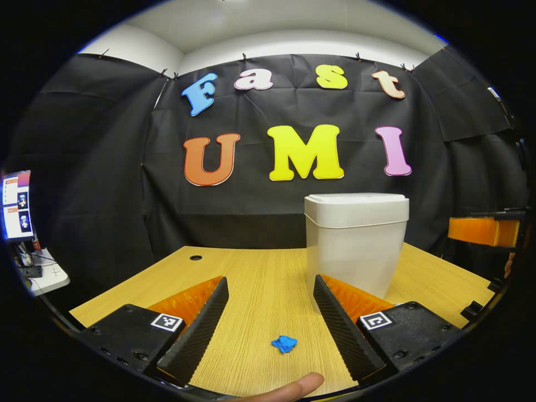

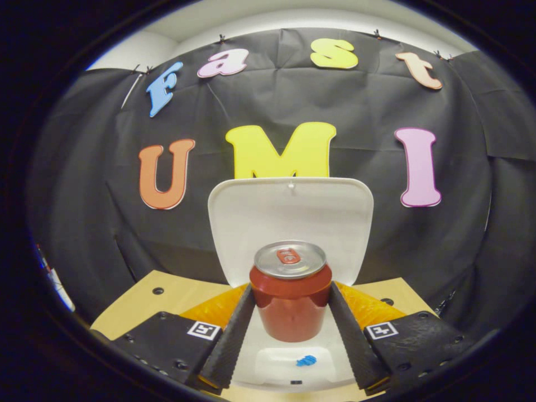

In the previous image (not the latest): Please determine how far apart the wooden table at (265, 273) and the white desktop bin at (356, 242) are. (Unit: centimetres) 34.9 centimetres
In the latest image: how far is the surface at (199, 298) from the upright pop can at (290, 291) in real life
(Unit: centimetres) 63.7 centimetres
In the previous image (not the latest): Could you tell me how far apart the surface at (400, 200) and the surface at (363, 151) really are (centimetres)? 60.0 centimetres
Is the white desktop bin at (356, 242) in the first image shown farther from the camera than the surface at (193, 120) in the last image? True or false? False
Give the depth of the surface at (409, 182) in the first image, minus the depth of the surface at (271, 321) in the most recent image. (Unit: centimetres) 57.8 centimetres
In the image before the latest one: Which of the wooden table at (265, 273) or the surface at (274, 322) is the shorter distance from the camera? The surface at (274, 322)
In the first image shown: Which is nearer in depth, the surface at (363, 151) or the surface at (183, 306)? The surface at (183, 306)
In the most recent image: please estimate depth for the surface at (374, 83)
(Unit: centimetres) 41.2 centimetres
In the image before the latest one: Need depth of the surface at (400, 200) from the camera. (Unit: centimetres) 24.7 centimetres
